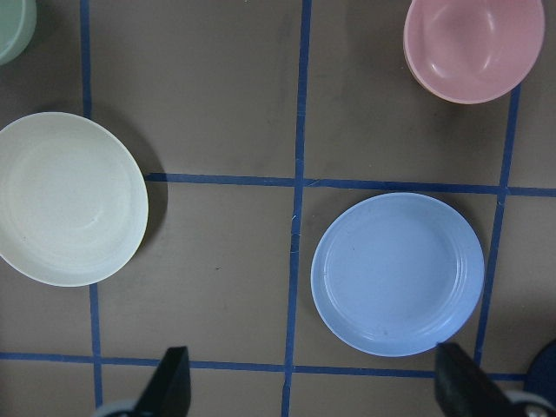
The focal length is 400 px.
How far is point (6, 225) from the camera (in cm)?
46.9
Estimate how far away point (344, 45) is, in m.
0.44
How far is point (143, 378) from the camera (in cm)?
51.8
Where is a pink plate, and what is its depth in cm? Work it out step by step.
Location: (470, 49)
Edges: (405, 52), (539, 52)
Size in the image = 539 − 405 = 134 px
Physical size ≈ 13.1 cm
Depth = focal length × physical size / size in the image = 400 × 13.1 / 134 = 39.1 cm
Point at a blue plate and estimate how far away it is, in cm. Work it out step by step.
Location: (398, 268)
Edges: (311, 274), (483, 274)
Size in the image = 483 − 311 = 172 px
Physical size ≈ 19.9 cm
Depth = focal length × physical size / size in the image = 400 × 19.9 / 172 = 46.3 cm
